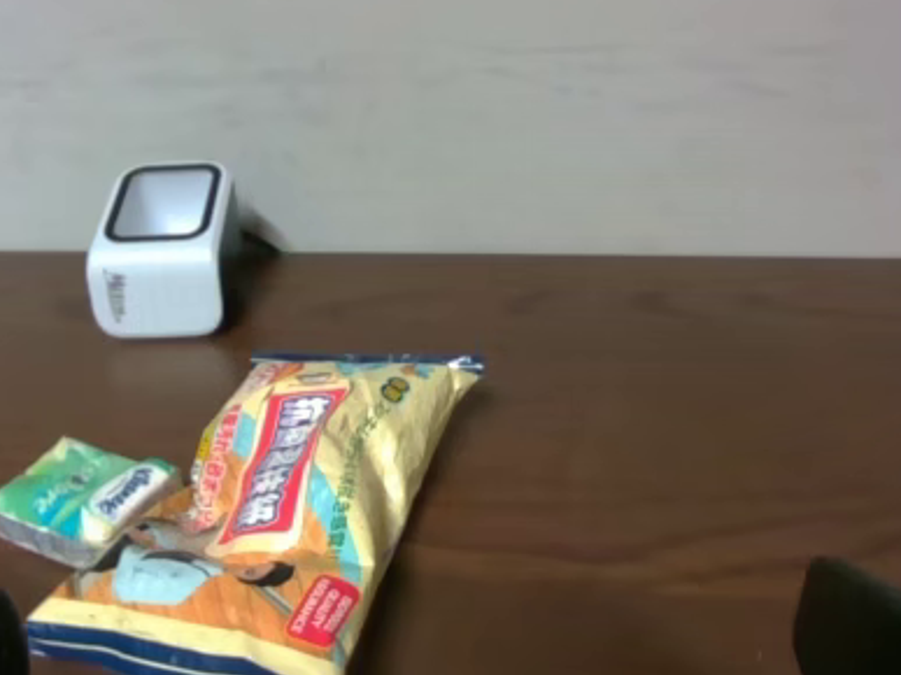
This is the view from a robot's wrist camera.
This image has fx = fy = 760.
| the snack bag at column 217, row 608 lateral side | Left. |
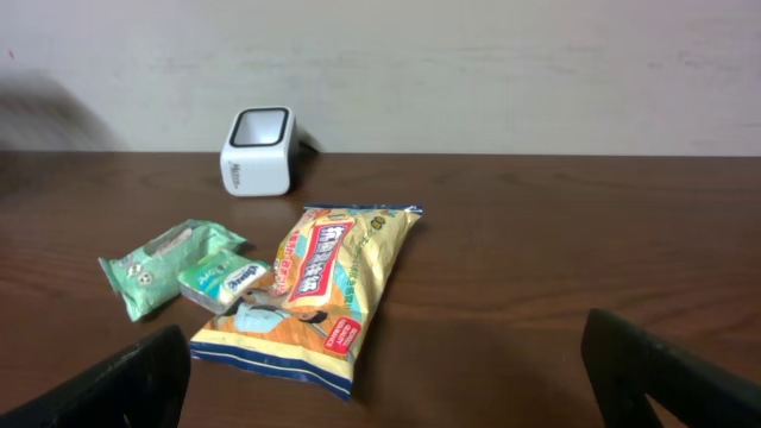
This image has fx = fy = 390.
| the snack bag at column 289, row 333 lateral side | Left. |
